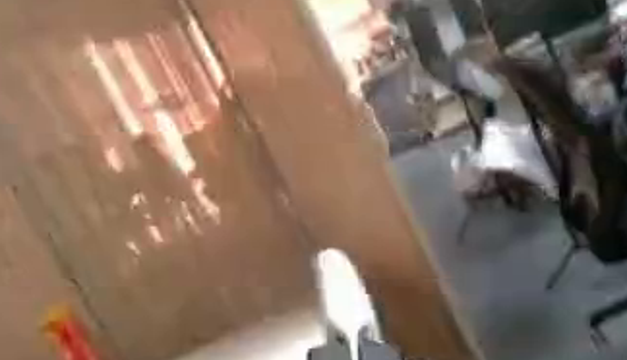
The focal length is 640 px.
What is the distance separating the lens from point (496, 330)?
8.259 feet

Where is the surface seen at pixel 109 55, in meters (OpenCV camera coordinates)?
(-0.421, -0.257, 1.333)

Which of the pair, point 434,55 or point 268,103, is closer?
point 268,103

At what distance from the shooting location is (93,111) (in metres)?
1.345

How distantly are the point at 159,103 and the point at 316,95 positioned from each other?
0.422m

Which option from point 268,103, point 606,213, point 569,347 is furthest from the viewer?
point 569,347

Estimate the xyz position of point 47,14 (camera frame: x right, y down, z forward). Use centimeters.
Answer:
(-53.8, -33.4, 130.9)

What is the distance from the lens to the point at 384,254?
3.906ft

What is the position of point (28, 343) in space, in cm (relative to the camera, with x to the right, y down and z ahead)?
(-65.1, 37.4, 145.0)

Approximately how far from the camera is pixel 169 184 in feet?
4.484

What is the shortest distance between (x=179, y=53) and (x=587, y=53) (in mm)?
1715

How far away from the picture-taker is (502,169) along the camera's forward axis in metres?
3.382

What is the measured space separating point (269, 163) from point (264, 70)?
227 millimetres

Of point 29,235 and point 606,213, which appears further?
point 606,213

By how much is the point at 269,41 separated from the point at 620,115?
4.726ft

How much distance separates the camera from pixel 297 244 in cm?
135.3

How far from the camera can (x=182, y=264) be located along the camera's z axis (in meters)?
1.384

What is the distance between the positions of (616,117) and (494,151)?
53.72 inches

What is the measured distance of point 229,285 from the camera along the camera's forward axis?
54.26 inches

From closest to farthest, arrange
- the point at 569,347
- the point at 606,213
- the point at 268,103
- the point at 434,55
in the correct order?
the point at 268,103 < the point at 606,213 < the point at 569,347 < the point at 434,55

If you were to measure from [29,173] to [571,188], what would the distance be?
1466 millimetres

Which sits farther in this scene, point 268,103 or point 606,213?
point 606,213

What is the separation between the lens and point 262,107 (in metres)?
1.279
